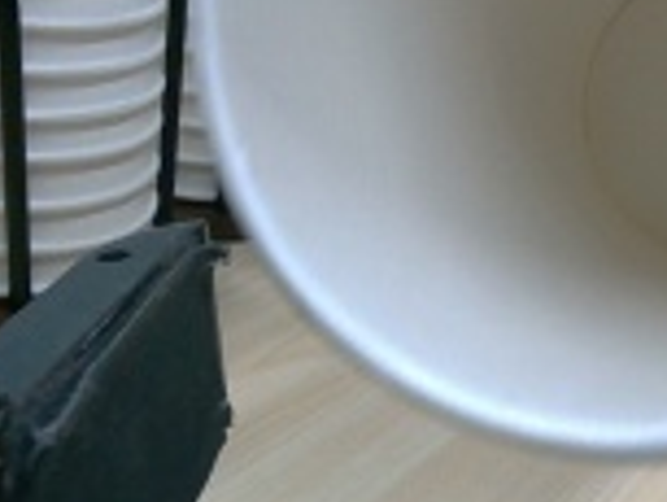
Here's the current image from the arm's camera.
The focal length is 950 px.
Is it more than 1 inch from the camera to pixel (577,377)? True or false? True
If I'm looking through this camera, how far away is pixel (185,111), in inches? ~15.0 inches
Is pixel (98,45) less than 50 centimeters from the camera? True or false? True
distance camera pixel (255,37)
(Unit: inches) ~3.9 inches
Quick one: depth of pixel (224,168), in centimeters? ~9.2 centimeters
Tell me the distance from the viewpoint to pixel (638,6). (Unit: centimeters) ~14.1 centimeters
